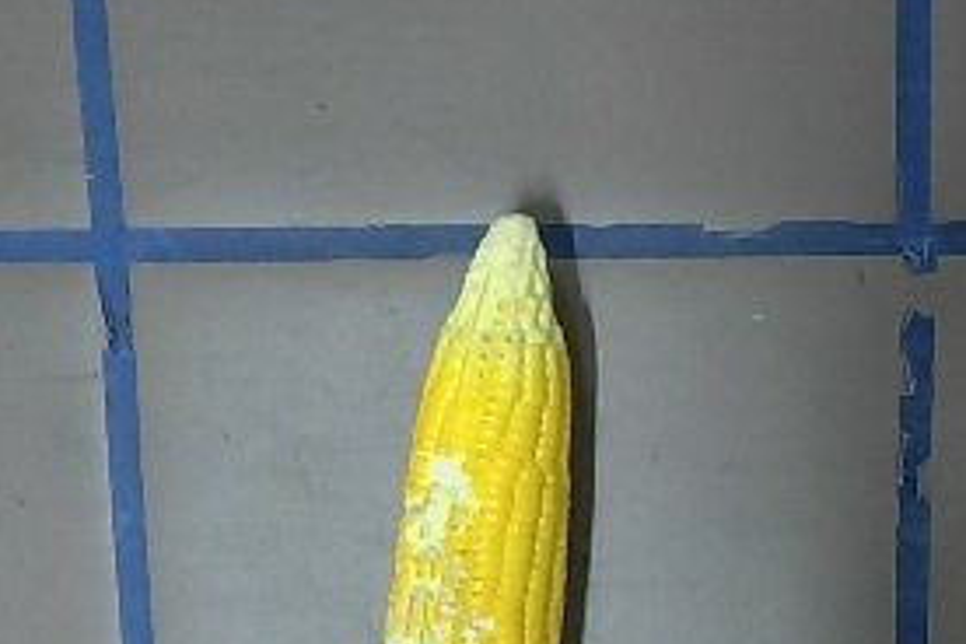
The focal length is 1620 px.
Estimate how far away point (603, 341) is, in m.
0.481
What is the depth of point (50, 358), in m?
0.485
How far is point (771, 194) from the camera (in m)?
0.471
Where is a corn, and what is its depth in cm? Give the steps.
Pixel: (477, 593)
Endpoints: (401, 525), (565, 540)
Size in pixels = √((565 - 401)² + (540 - 525)²) = 165 px
True size ≈ 4.7 cm
Depth = focal length × true size / size in pixels = 1620 × 4.7 / 165 = 46.1 cm
